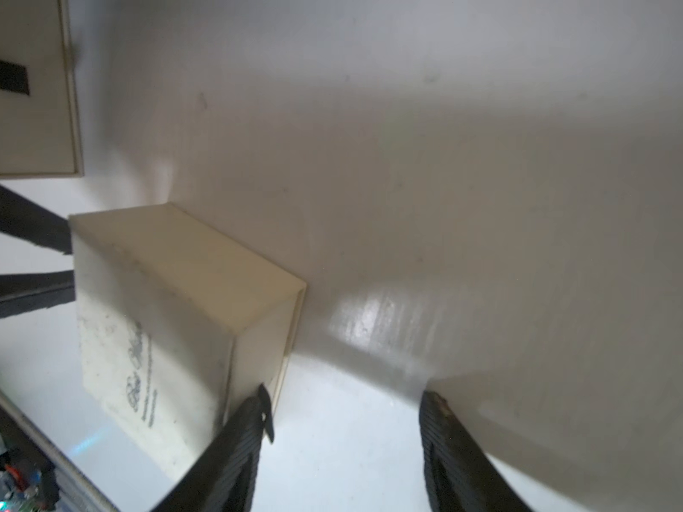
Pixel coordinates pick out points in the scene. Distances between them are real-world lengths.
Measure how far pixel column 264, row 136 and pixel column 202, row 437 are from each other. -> It's about 89 mm.
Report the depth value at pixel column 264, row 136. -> Roughly 91 mm from the viewpoint.
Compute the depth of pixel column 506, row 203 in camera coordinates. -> Roughly 72 mm.
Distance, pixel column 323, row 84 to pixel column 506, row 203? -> About 57 mm.
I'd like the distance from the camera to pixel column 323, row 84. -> 80 mm, roughly.
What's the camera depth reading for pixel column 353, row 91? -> About 78 mm.
